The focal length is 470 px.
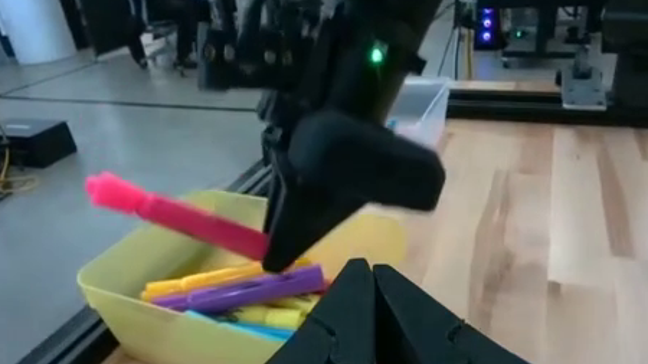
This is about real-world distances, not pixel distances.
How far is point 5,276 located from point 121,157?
1116 mm

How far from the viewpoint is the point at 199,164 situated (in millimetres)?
2659

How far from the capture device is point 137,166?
2.75 meters

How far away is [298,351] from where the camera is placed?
0.210 ft

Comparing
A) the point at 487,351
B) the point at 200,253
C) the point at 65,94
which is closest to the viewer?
the point at 487,351

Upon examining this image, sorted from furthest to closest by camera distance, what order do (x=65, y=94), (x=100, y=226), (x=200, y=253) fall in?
1. (x=65, y=94)
2. (x=100, y=226)
3. (x=200, y=253)

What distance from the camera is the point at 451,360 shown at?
0.203ft

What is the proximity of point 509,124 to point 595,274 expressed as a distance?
0.997 feet

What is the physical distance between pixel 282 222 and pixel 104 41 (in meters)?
4.73

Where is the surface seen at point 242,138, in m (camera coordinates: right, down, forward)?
(-0.508, -0.267, 2.939)

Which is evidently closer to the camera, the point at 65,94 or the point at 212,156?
the point at 212,156

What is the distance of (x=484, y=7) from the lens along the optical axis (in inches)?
36.33

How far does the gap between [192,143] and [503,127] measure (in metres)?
2.59

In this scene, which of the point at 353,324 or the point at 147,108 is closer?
the point at 353,324

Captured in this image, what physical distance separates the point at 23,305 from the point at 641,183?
1.97 m

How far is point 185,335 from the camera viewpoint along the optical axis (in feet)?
0.86

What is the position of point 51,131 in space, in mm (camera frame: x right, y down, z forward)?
(-1697, -311, 2930)

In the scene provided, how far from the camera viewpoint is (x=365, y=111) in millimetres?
245

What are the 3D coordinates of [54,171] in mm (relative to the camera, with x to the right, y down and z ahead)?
(-1612, -58, 2804)

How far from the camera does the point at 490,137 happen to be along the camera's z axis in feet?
1.88

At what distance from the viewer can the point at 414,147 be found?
19.3cm

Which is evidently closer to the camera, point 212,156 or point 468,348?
point 468,348

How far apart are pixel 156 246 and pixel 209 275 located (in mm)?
52
